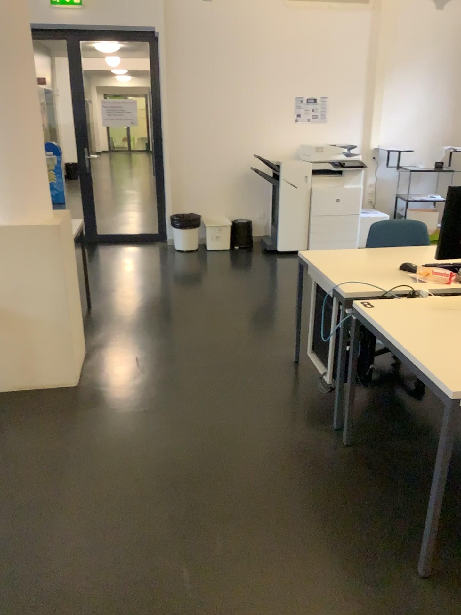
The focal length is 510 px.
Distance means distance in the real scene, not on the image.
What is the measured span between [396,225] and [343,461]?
1.59 meters

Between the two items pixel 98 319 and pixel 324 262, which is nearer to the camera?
pixel 324 262

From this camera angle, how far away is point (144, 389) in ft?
9.73

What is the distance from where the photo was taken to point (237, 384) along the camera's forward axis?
9.92ft

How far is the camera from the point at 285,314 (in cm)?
414

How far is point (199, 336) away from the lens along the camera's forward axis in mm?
3682

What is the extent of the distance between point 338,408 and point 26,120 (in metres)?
2.11

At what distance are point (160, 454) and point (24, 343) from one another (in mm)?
1091

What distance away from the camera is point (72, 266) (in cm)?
282

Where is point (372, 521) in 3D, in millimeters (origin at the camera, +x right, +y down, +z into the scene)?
(553, 854, 1990)

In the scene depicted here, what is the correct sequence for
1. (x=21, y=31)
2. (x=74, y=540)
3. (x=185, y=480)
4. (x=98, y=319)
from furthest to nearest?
(x=98, y=319) > (x=21, y=31) > (x=185, y=480) > (x=74, y=540)

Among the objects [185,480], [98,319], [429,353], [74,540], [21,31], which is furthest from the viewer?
[98,319]

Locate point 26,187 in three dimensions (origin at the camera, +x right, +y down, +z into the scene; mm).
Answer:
(-1073, -598, 2713)

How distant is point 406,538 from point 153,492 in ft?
3.29

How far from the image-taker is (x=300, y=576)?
1760 mm

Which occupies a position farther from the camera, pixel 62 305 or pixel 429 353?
pixel 62 305

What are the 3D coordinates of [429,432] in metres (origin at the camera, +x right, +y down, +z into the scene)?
(0.98, 0.64, 2.51)

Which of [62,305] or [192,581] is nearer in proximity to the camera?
[192,581]

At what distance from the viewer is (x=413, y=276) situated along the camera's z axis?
2.57 meters

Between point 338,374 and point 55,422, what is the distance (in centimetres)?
145

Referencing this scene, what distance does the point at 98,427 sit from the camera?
8.52 ft

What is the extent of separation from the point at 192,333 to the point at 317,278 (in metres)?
1.35

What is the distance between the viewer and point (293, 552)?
6.08ft
